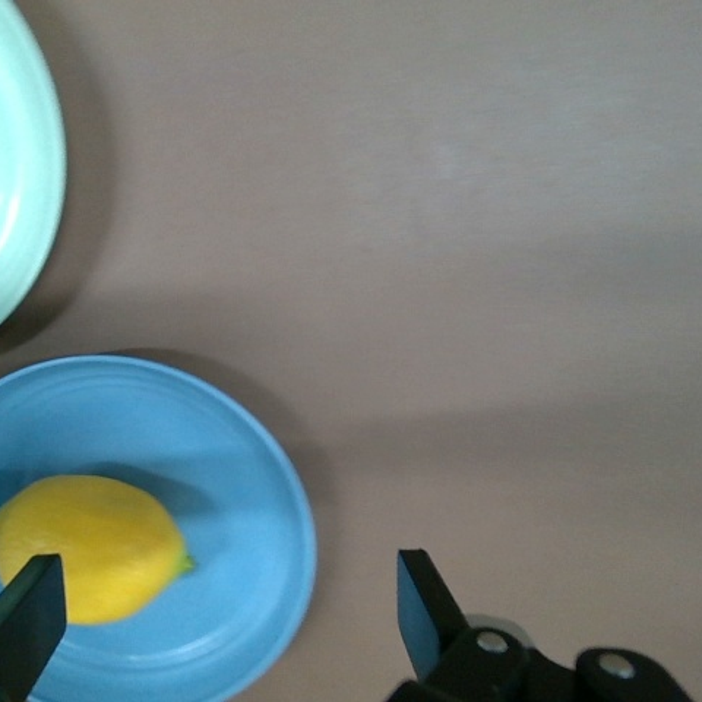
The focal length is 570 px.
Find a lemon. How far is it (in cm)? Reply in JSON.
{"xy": [85, 543], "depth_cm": 24.1}
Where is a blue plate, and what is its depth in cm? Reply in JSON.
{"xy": [230, 468], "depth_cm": 27.6}
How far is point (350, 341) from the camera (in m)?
0.271
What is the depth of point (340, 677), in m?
0.308
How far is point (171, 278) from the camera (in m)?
0.269
